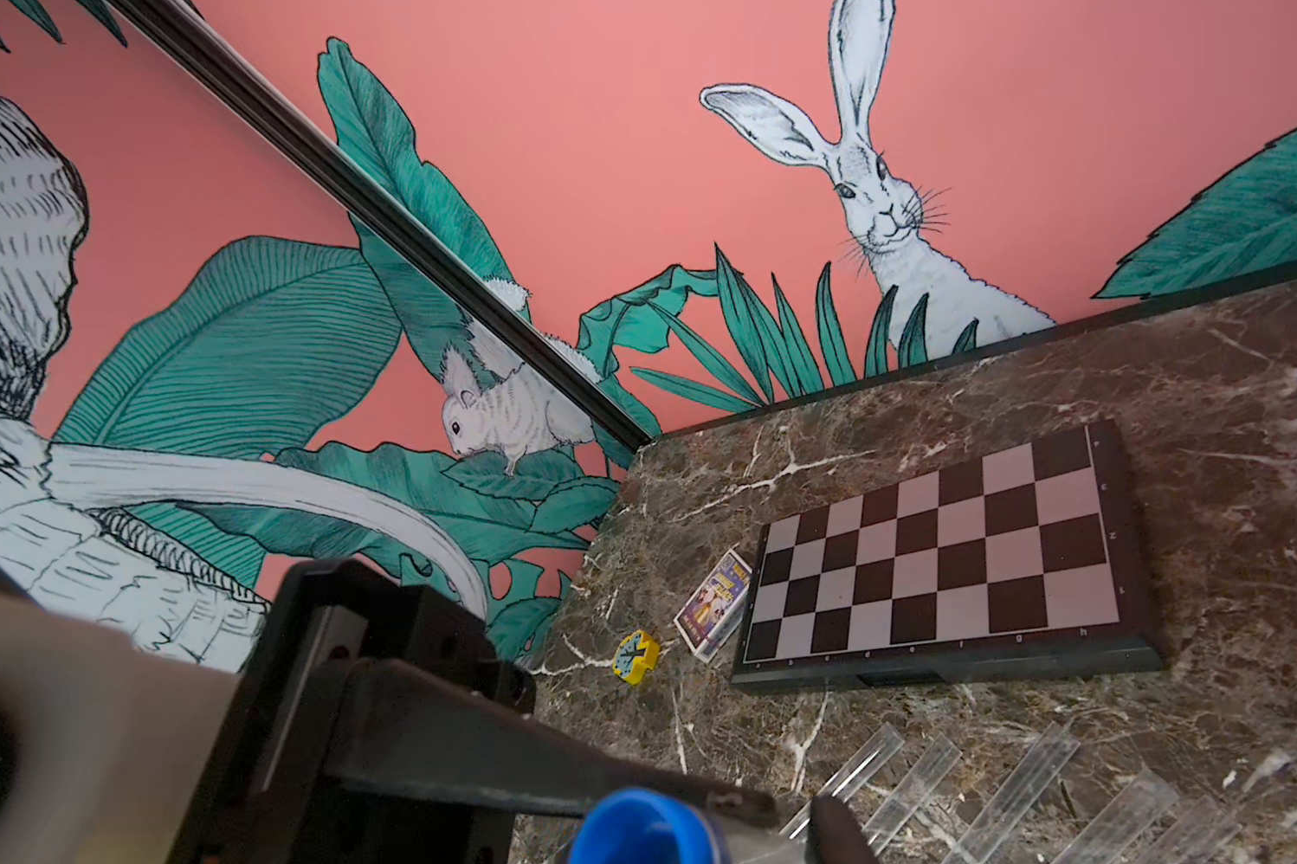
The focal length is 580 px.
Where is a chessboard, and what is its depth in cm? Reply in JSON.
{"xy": [972, 572], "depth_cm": 36.8}
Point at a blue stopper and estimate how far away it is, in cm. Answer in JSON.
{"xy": [643, 857], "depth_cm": 7.5}
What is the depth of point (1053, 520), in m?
0.351
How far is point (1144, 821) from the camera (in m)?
0.269
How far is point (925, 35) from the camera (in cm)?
38.0
